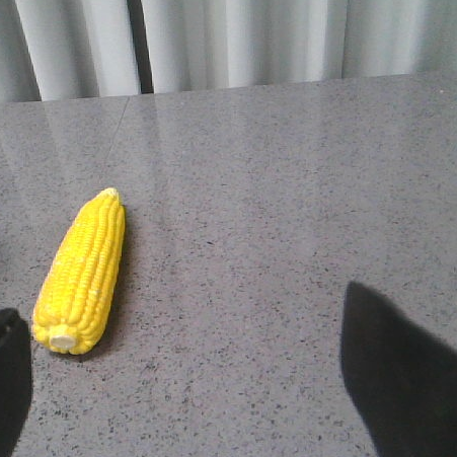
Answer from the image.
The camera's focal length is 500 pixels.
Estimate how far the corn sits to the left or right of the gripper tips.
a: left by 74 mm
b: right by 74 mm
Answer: a
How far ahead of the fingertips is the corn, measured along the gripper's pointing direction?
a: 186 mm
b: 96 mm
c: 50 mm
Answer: a
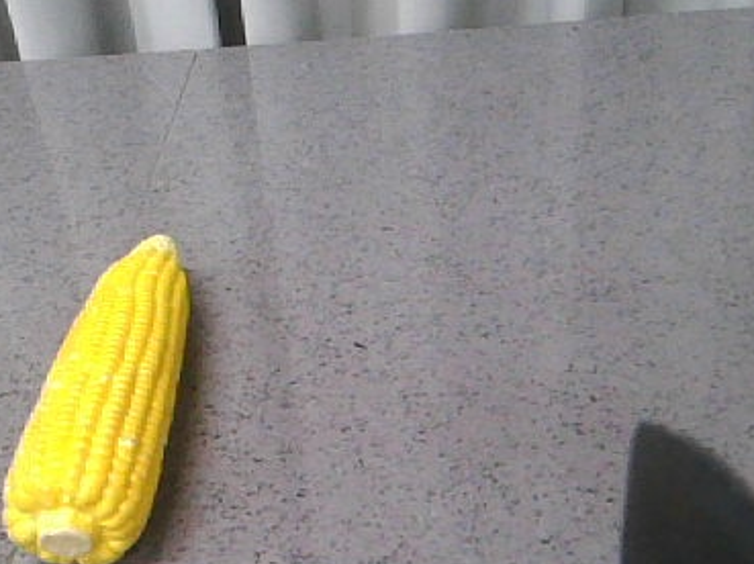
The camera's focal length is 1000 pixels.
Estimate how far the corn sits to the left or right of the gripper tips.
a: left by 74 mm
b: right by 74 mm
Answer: a
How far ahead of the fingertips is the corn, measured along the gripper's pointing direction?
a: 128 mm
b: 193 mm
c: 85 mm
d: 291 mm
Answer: b
